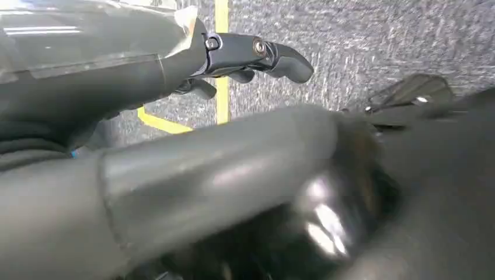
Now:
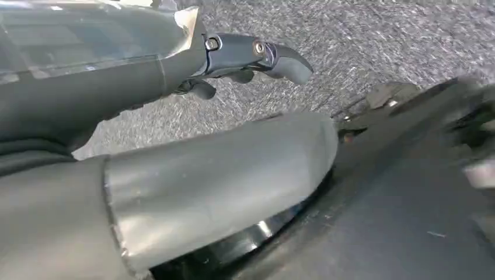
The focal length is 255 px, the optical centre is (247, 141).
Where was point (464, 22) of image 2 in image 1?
out of view
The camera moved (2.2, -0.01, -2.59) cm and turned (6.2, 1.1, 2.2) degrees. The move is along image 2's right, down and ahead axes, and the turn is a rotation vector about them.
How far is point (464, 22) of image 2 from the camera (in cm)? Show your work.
In image 1: out of view, so can't triangulate
Estimated depth ≈ 30.0 cm
